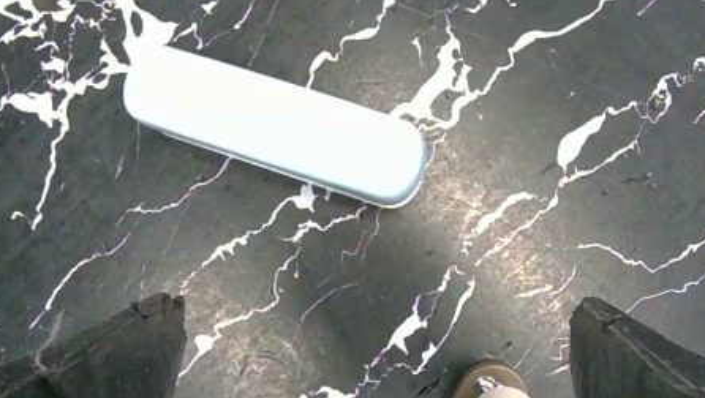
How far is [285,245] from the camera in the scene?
0.27 metres

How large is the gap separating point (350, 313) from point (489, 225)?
0.07m

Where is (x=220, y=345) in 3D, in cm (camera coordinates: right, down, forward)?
(-5.1, 5.7, 27.1)

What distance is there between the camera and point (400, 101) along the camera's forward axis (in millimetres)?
270

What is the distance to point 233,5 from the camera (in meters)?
0.27

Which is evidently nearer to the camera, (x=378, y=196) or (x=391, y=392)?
(x=378, y=196)

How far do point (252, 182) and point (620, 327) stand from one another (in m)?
0.18

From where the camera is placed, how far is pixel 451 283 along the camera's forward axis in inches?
10.53

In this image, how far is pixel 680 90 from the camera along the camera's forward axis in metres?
0.27

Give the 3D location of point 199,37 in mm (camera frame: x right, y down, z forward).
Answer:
(-59, -63, 274)

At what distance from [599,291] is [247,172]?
14.7 centimetres

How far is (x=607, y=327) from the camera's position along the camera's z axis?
0.12 meters

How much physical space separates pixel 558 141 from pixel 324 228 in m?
0.10

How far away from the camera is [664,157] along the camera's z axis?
0.868 ft

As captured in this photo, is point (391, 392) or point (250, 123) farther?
point (391, 392)

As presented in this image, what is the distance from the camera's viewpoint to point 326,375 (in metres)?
0.27

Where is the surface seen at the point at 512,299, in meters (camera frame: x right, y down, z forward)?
(0.064, 0.040, 0.266)

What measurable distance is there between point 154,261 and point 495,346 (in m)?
0.14

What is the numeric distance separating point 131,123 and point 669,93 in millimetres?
212

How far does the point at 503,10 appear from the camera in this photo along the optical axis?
10.59 inches
